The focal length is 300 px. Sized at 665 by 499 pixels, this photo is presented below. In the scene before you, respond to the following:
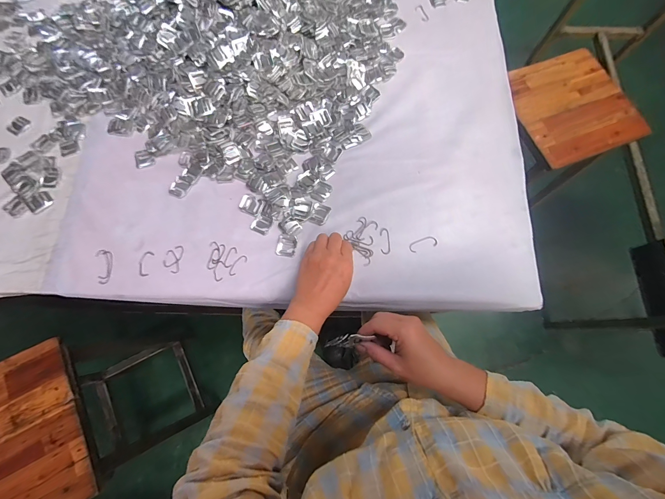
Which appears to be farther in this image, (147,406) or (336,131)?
(147,406)

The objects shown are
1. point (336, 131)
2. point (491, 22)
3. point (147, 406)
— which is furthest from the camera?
point (147, 406)

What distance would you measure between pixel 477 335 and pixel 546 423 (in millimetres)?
948

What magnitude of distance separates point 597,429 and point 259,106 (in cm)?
64.0

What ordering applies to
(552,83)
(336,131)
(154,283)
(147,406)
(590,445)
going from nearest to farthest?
(590,445)
(154,283)
(336,131)
(552,83)
(147,406)

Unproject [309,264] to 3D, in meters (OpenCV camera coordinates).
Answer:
(-0.032, 0.020, 0.413)

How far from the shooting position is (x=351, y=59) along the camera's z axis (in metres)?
0.564

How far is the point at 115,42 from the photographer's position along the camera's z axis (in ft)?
1.856

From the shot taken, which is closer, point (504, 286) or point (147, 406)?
point (504, 286)

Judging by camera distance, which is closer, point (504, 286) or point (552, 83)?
point (504, 286)

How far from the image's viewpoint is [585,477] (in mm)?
213

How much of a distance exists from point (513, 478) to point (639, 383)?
1.458 metres

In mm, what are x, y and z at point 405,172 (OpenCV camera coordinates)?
(128, -136, 523)

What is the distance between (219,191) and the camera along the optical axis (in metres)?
0.504

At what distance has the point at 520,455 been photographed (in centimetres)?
24.9

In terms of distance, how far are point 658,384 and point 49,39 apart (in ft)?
6.874

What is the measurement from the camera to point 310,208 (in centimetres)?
49.4

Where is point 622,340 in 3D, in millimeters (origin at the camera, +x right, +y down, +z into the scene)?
(1093, 343, 1122)

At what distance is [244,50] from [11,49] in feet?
1.519

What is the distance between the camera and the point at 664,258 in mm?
822

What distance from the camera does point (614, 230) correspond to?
1.131m

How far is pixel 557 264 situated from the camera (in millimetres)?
1322

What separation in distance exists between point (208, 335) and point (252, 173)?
0.880 meters
